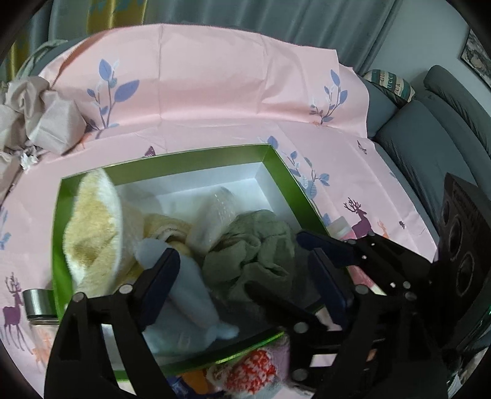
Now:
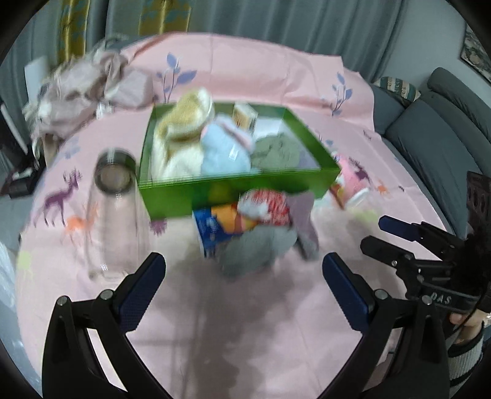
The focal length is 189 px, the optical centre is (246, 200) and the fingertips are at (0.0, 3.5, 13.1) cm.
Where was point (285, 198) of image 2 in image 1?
[270, 354]
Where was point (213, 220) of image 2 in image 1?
[181, 385]
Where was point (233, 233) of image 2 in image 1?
[206, 393]
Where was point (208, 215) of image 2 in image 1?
[174, 382]
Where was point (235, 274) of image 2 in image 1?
out of view
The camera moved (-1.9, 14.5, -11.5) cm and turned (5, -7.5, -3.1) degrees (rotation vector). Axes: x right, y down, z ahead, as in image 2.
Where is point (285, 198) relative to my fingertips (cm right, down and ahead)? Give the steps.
In image 1: (270, 354)
Lens distortion: too large to triangulate
Estimated depth ~ 21.8 cm
Right of the camera = (x - centre x) * depth / focal length = (285 - 246) * 21.8 / 189 = 4.5 cm
Down from the camera = (y - centre y) * depth / focal length = (198 - 200) * 21.8 / 189 = -0.2 cm
From the fingertips = (right, down, depth) - fingertips = (4.5, -0.2, 21.8) - (0.0, 3.5, 13.1) = (4.5, -3.7, 8.7) cm
Between the fingers? no
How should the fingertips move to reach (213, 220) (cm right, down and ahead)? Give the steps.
In image 1: (181, 385)
Lens distortion: too large to triangulate
Estimated depth ~ 20.6 cm
Right of the camera = (x - centre x) * depth / focal length = (213 - 246) * 20.6 / 189 = -3.6 cm
Down from the camera = (y - centre y) * depth / focal length = (220 - 200) * 20.6 / 189 = 2.2 cm
From the fingertips = (right, down, depth) - fingertips = (-3.6, 2.2, 20.6) - (0.0, 3.5, 13.1) = (-3.6, -1.3, 7.5) cm
Between the fingers? no
